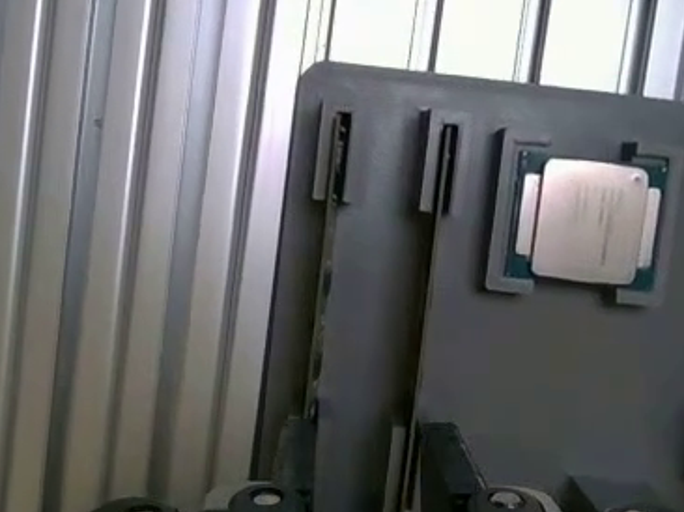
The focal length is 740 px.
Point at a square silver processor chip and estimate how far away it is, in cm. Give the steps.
Location: (591, 228)
Opposite edges: (523, 214), (652, 229)
Size in pixels = √((652 − 523)² + (229 − 214)²) = 130 px
Actual size ≈ 4.7 cm
Distance = focal length × actual size / size in pixels = 740 × 4.7 / 130 = 26.8 cm
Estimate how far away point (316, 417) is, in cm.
26.9
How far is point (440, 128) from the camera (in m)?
0.25
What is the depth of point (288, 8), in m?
0.27
